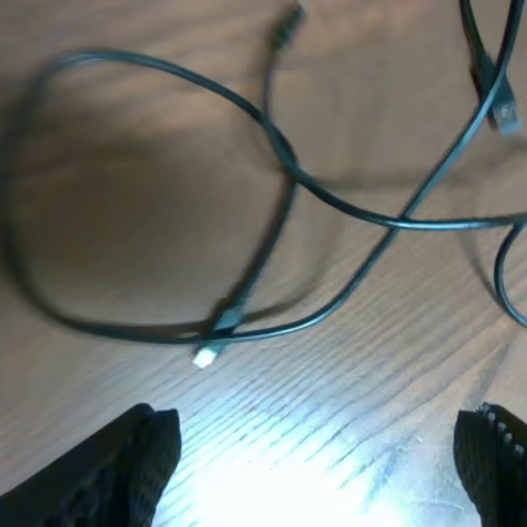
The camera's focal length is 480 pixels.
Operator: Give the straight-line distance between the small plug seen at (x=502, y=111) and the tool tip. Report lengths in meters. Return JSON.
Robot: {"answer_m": 0.246}
